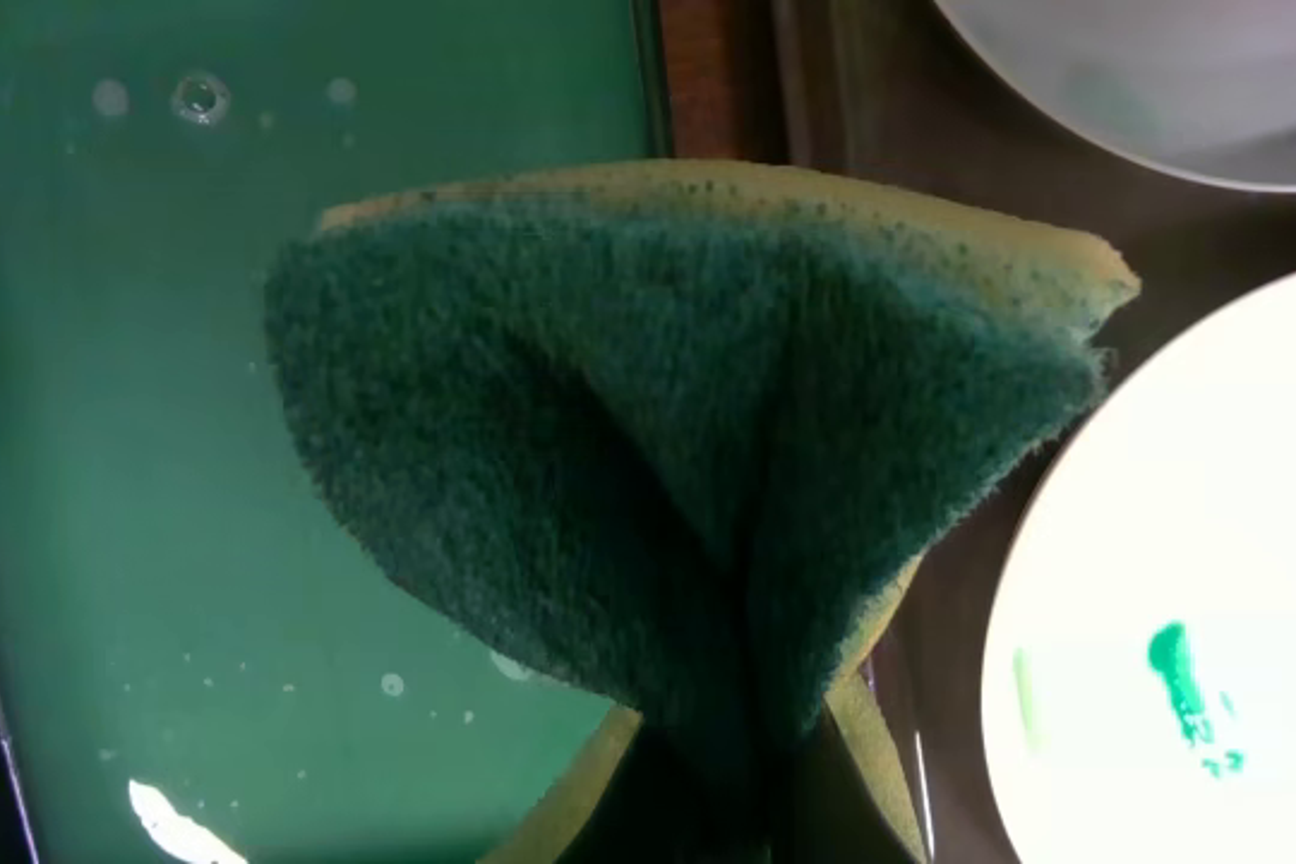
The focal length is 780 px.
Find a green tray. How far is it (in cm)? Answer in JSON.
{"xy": [212, 644], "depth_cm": 18.8}
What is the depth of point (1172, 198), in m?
0.18
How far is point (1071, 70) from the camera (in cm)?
17.2
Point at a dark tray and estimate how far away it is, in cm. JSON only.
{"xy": [906, 118], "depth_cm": 17.8}
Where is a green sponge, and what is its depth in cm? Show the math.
Location: (673, 380)
Endpoints: (429, 192), (933, 540)
Span in the image = √((933 - 429)² + (540 - 192)²) = 612 px
Actual span ≈ 5.0 cm
Distance from the camera = focal length × actual span / span in the image = 780 × 5.0 / 612 = 6.4 cm
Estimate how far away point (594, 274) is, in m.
0.06
